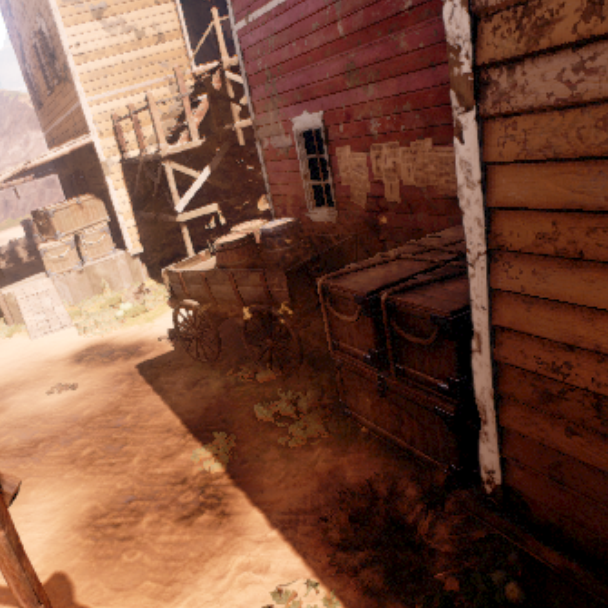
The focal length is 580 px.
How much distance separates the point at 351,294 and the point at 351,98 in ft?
12.5

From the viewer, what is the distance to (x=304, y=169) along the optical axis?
34.8 feet

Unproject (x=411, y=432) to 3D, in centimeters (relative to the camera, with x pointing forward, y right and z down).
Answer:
(612, 106, 135)

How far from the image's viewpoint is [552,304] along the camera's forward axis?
308 cm

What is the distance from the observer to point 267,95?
35.7 ft

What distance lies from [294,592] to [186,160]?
13.5 m

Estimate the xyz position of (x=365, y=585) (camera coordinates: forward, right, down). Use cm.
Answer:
(430, 46, 214)

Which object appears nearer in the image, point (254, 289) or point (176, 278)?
point (254, 289)

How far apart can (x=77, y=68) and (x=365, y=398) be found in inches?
501

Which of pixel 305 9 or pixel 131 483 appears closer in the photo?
pixel 131 483

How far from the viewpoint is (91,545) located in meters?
5.61

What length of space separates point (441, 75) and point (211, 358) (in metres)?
5.14

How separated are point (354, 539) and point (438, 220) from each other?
4.65m

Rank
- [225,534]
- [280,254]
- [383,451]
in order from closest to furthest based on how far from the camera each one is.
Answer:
[225,534], [383,451], [280,254]

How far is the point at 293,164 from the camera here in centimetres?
1090

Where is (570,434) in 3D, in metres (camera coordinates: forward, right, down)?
(3.21, 1.33, 0.69)

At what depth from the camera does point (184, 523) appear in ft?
18.9

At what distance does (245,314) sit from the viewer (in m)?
8.67

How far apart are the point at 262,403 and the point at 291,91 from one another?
5304 mm

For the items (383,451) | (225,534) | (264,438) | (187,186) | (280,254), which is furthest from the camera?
(187,186)

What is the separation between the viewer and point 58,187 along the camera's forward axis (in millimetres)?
53328

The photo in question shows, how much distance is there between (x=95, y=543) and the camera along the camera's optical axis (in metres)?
5.62

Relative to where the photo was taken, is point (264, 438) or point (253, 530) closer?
point (253, 530)
